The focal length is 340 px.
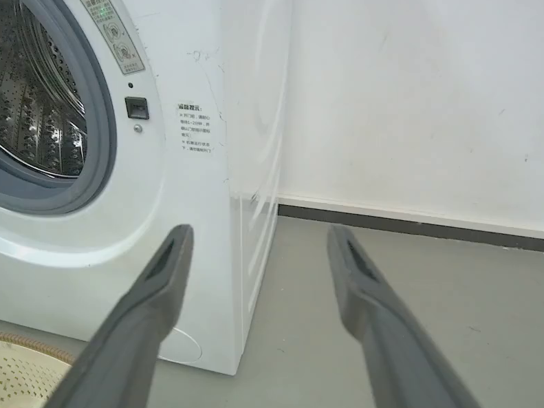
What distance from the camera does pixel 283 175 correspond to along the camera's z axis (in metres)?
0.933

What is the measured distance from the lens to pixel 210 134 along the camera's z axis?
324mm

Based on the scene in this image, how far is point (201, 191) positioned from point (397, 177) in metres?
0.653

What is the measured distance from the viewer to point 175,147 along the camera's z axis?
13.28 inches

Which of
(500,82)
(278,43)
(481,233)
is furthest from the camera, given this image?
(481,233)

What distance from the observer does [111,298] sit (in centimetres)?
50.6

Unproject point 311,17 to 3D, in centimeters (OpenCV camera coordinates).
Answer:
(8.0, -39.0, 72.1)

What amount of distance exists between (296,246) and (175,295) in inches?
32.77

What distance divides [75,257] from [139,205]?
16.5cm

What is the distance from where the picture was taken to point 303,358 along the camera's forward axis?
2.101 feet

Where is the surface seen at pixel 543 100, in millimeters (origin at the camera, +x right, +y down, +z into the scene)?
(572, -219, 733)

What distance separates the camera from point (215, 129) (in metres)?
0.321

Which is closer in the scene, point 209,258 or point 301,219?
point 209,258

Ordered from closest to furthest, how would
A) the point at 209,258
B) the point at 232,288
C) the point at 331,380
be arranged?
1. the point at 209,258
2. the point at 232,288
3. the point at 331,380

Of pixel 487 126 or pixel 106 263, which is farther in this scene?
pixel 487 126

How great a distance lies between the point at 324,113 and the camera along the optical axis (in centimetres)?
82.4

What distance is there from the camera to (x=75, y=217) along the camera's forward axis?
1.481 feet

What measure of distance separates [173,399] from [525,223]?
3.064ft

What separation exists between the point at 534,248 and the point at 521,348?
350mm

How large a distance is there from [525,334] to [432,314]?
0.608 feet

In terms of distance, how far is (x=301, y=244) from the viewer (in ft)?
3.001

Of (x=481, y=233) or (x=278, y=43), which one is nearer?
(x=278, y=43)

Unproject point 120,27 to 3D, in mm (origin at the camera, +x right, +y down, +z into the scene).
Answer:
(-138, -161, 302)
